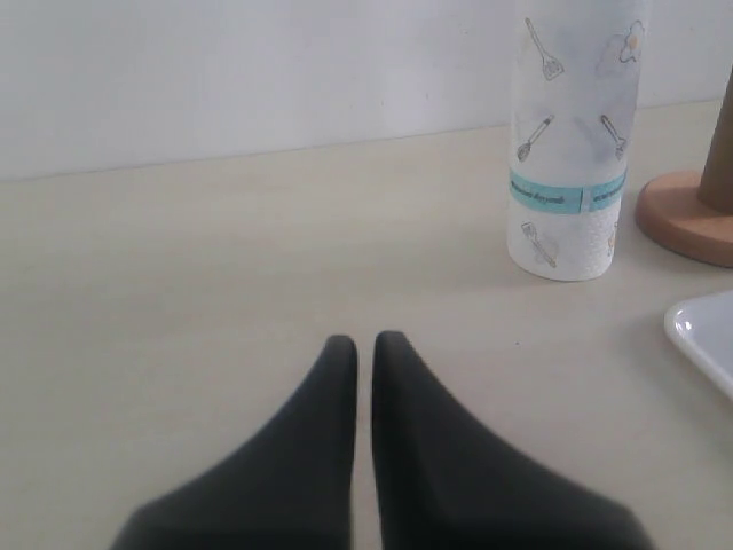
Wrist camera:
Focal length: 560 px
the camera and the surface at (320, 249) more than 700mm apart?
no

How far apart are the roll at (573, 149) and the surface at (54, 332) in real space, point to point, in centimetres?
about 38.3cm

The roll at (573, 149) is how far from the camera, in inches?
about 14.4in

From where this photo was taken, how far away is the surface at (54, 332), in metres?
about 0.411m

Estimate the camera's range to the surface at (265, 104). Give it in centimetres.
about 63.1cm

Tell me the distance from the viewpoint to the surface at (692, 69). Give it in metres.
about 0.678m

